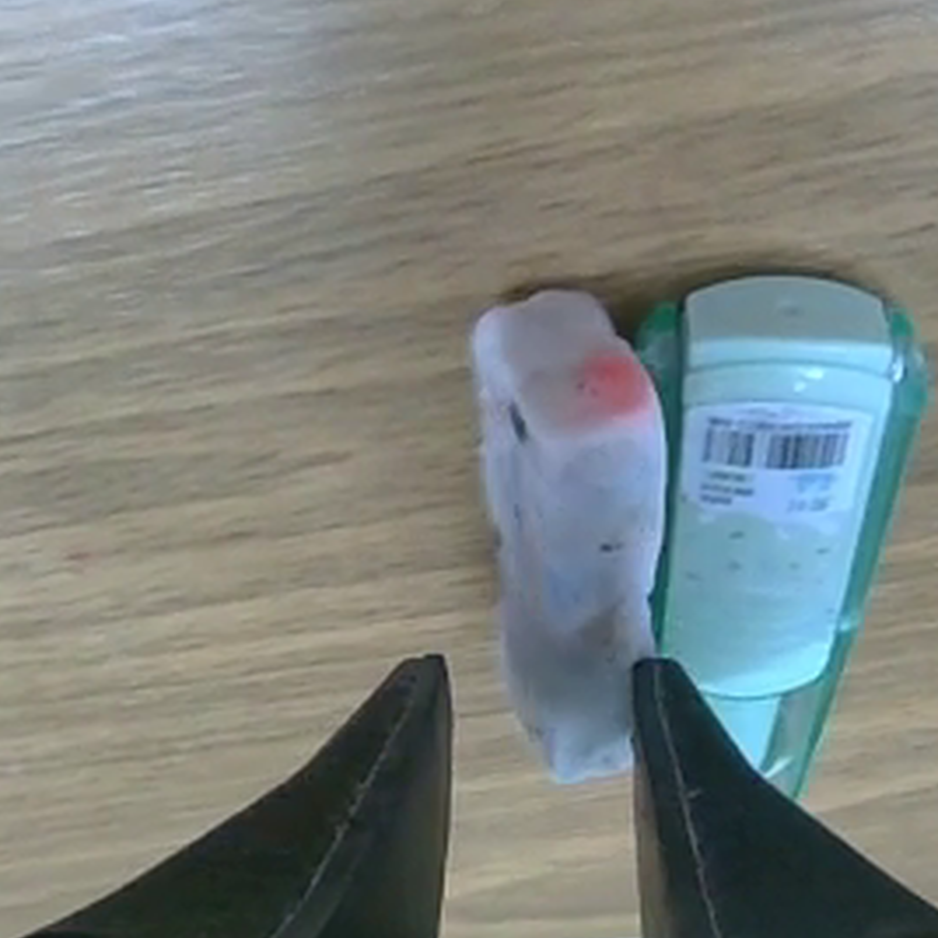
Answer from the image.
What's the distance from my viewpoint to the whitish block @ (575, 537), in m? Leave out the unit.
0.125

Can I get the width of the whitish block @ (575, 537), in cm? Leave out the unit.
1.7

